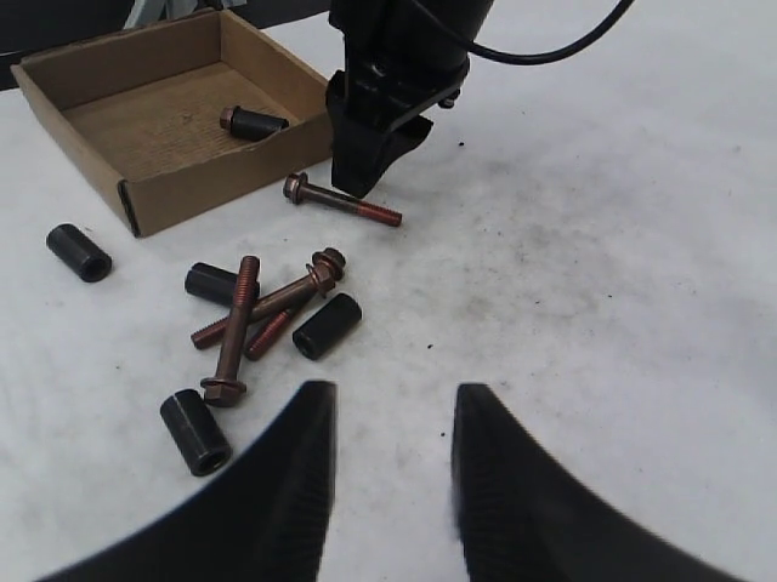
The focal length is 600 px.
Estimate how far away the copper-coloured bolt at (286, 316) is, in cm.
29.3
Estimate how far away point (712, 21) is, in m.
0.601
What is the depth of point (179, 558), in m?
0.061
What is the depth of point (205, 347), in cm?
28.9
